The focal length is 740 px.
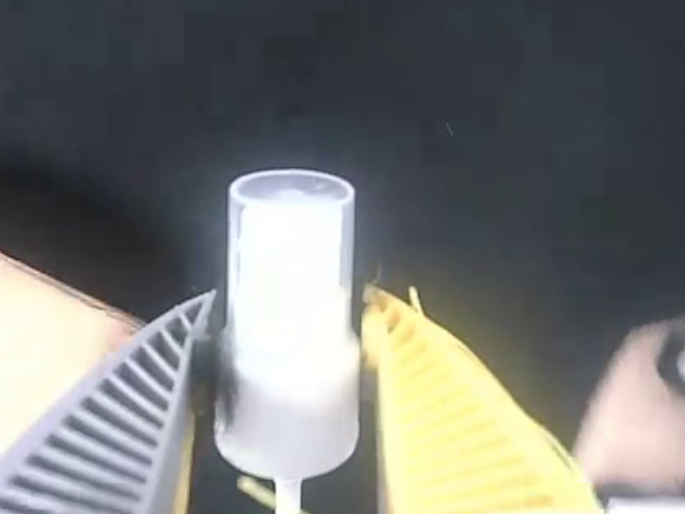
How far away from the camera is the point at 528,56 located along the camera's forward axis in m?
0.241

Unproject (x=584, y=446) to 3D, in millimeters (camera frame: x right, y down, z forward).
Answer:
(78, 60, 246)

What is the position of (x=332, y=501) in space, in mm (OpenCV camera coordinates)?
(-3, 78, 245)

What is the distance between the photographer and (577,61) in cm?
24.0

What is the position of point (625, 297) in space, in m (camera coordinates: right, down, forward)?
(0.094, 0.013, 0.251)

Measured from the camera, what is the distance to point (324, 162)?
25.3cm

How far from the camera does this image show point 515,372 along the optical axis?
9.84 inches

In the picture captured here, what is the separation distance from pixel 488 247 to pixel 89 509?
0.187 metres

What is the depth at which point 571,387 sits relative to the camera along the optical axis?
24.9 cm

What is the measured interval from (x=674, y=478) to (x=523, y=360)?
0.188 ft

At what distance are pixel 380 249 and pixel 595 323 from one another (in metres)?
0.075

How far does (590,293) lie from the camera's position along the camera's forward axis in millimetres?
252

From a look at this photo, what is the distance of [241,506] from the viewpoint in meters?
0.245

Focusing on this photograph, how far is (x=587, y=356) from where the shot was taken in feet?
0.821

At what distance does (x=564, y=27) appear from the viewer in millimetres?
236

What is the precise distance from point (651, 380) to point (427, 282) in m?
0.078

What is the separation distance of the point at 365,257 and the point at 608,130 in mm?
90

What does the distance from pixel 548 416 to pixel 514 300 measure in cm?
3.9
